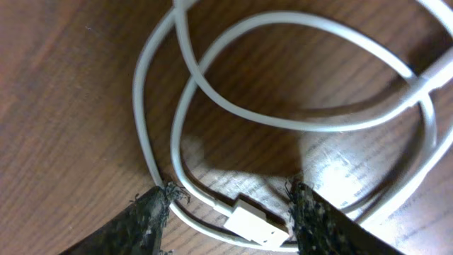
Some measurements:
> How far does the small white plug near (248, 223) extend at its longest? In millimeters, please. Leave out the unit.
26
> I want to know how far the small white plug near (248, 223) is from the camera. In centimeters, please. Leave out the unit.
10.1
